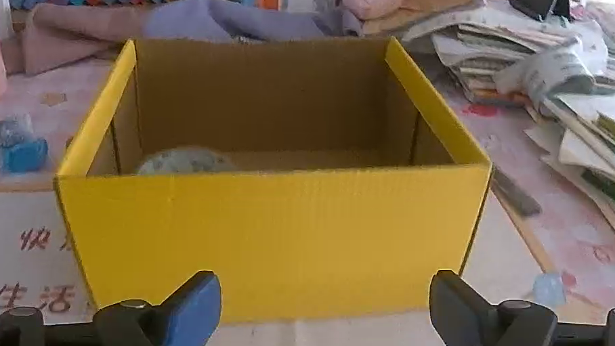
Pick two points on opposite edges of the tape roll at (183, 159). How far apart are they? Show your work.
True size ≈ 7.1 cm
Edges: (143, 161), (230, 159)
Apparent size = √((230 - 143)² + (161 - 159)²) = 87 px
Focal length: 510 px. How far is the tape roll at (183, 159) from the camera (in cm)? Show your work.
Distance = focal length · true size / apparent size = 510 · 7.1 / 87 = 41.6 cm
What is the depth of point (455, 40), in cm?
61.6
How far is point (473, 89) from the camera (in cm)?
60.6
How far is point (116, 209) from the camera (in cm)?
25.2
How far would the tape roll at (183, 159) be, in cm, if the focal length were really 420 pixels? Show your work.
Distance = focal length · true size / apparent size = 420 · 7.1 / 87 = 34.3 cm
